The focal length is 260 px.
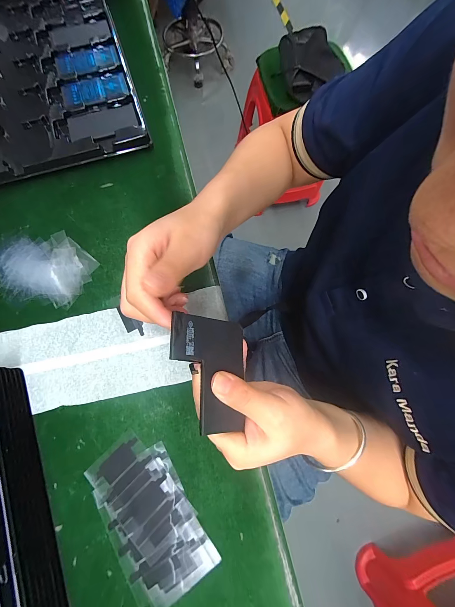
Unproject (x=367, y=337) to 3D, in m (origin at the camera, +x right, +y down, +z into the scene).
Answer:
(0.133, 0.032, 0.268)

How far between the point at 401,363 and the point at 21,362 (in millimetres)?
362

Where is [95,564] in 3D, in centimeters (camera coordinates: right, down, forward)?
(-11.5, 22.3, 21.2)

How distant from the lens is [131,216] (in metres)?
0.30

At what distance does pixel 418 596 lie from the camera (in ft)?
2.39

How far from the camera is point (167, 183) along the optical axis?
320 millimetres

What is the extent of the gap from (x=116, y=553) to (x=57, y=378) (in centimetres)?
16.3

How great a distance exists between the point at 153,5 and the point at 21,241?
177.9cm

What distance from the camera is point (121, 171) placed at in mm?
313

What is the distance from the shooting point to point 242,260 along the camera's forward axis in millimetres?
542

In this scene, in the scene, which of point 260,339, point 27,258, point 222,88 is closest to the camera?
point 27,258

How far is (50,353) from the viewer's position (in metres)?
0.25

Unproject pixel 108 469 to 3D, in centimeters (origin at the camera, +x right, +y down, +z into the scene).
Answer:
(-11.4, 15.4, 23.1)

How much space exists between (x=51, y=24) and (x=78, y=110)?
172mm

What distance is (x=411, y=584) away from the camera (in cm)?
75.7

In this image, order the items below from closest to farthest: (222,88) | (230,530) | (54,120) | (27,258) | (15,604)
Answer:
(15,604), (230,530), (27,258), (54,120), (222,88)

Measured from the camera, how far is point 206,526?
226mm

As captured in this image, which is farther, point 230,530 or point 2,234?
point 2,234

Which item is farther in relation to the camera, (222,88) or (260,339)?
(222,88)

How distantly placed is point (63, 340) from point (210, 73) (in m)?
1.59

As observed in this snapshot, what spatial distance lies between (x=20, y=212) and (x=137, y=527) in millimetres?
360

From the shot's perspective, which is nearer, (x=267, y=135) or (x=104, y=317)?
(x=104, y=317)

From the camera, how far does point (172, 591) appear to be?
0.692 ft
